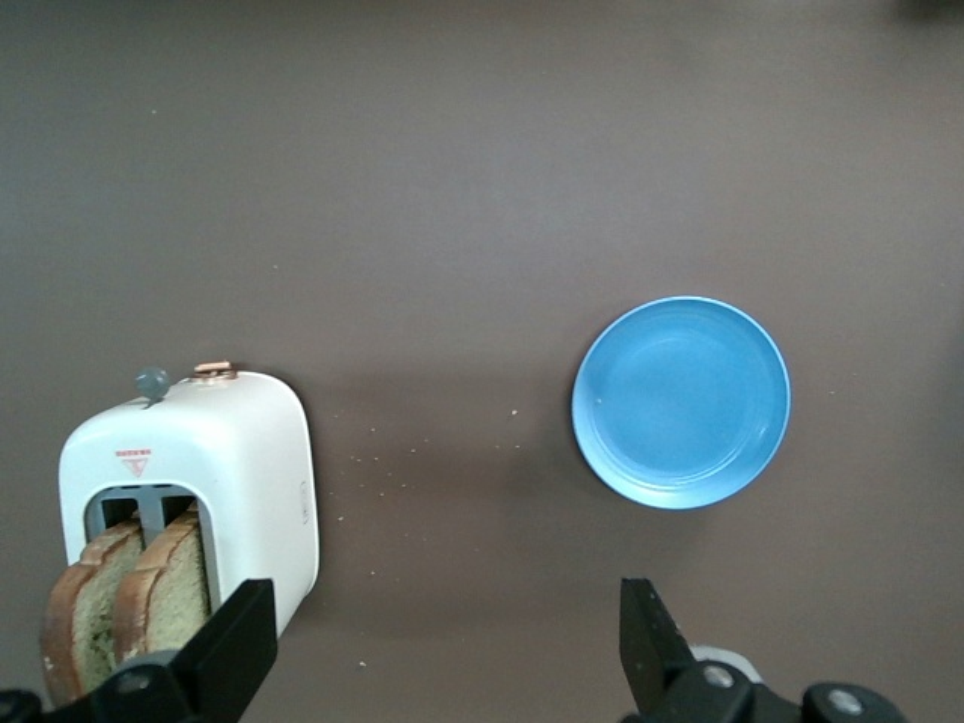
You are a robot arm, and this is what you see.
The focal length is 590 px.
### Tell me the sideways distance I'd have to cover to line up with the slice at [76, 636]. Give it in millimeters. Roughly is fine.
233mm to the left.

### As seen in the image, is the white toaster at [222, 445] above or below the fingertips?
Above.

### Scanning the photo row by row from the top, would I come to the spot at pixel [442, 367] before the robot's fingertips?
Yes.

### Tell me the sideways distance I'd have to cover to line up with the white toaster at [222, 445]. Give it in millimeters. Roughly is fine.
171mm to the left.

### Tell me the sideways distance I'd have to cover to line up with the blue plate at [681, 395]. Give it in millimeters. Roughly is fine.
191mm to the right.

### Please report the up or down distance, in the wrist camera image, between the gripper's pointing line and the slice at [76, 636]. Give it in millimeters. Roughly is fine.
112mm down.

